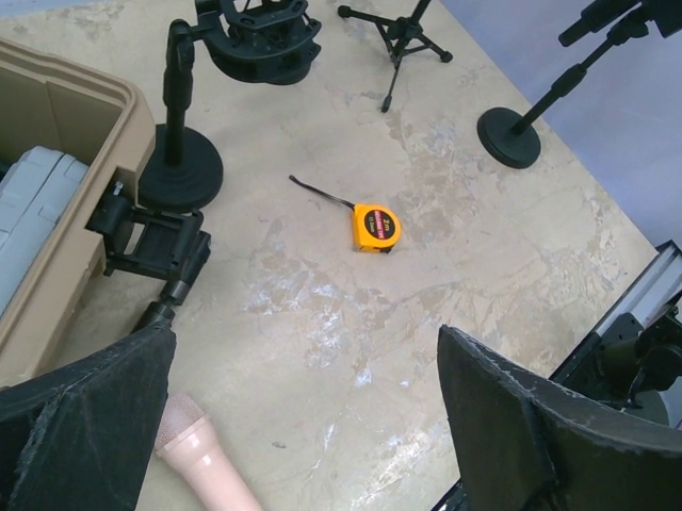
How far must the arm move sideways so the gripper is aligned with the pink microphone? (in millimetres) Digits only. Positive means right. -105
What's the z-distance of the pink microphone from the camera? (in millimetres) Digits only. 358
